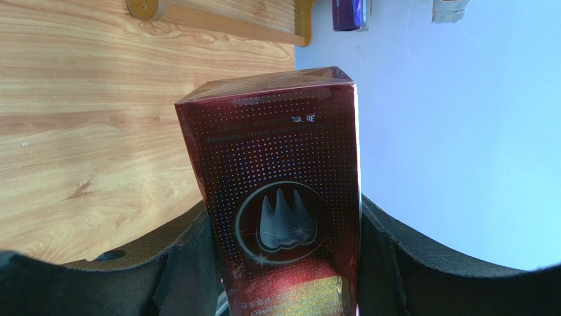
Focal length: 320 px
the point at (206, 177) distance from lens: 10.3 centimeters
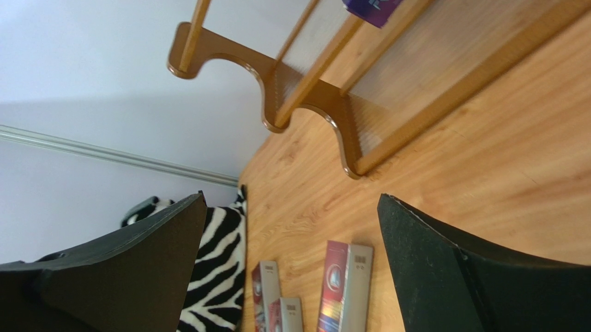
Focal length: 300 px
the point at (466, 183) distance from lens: 30.9 centimeters
